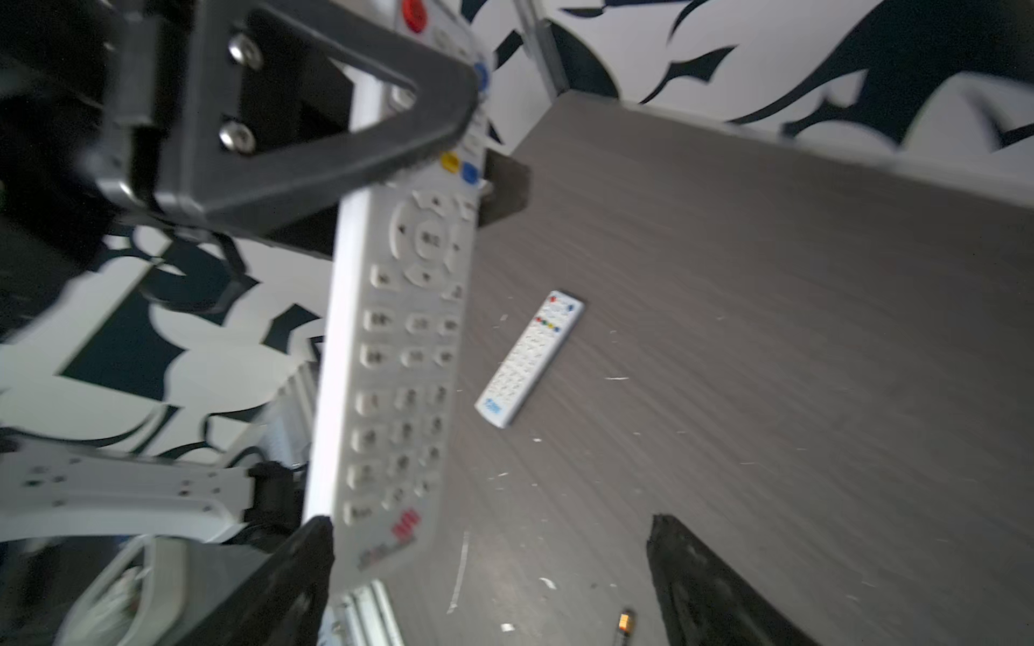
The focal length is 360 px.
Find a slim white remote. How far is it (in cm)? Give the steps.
Position in the image: (547, 330)
Opposite edges: (487, 420), (570, 296)
Apparent span = sqrt((570 - 487)**2 + (420 - 296)**2) = 149 px
Actual span ~ 18.6 cm
Depth = focal length * actual span / apparent span = 360 * 18.6 / 149 = 44.9 cm
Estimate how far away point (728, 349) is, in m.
0.377
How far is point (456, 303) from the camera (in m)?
0.119
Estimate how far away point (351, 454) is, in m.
0.101
